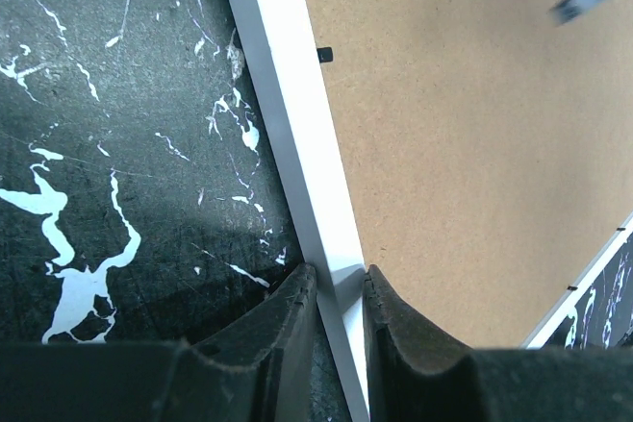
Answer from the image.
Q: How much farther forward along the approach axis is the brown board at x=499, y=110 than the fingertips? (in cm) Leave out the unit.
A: 8.5
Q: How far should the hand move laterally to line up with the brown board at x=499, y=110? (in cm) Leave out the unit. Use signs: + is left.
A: -7.7
